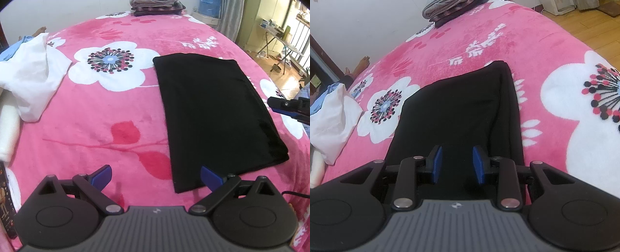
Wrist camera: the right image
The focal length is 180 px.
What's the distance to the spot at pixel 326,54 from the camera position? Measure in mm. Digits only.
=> 1742
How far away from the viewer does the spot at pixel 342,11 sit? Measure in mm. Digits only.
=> 1341
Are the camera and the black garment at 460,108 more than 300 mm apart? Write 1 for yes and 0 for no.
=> 0
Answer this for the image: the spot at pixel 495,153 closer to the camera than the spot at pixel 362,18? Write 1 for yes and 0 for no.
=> 1
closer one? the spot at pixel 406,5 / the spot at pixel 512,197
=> spot at pixel 512,197
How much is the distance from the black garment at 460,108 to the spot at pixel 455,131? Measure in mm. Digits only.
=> 43
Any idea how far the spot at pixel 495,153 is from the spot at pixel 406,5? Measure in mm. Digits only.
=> 1709
